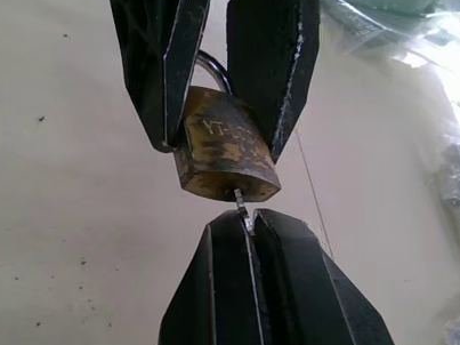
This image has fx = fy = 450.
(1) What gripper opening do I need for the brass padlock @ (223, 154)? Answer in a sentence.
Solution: I'd say 2.1 cm.
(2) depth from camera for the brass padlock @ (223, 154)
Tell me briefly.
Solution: Roughly 9.2 cm.
